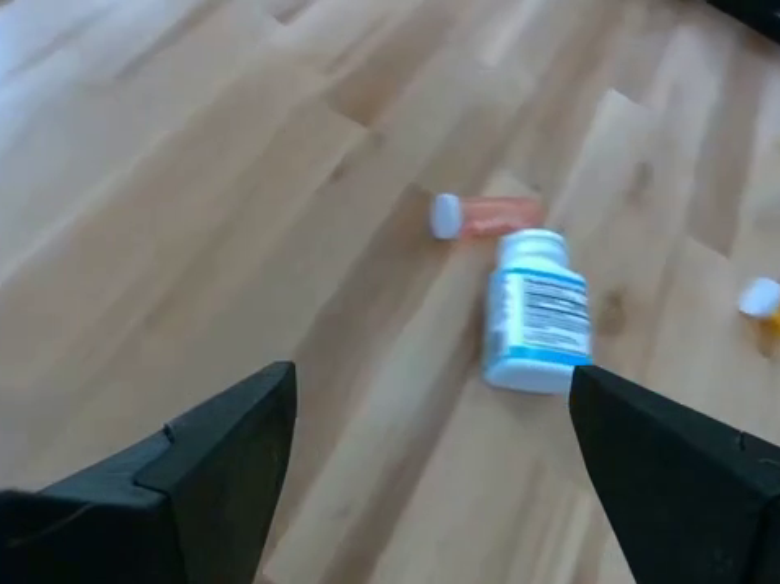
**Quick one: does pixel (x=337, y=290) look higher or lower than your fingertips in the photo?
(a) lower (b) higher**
b

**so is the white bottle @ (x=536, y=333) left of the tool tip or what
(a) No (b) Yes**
a

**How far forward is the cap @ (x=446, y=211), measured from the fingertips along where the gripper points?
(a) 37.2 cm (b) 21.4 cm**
b

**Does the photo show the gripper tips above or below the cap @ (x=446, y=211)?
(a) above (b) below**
b

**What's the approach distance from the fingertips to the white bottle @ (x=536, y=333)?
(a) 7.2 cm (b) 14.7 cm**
b

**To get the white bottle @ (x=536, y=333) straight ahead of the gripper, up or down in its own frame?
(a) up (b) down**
b

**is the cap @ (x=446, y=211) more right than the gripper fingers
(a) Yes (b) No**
a

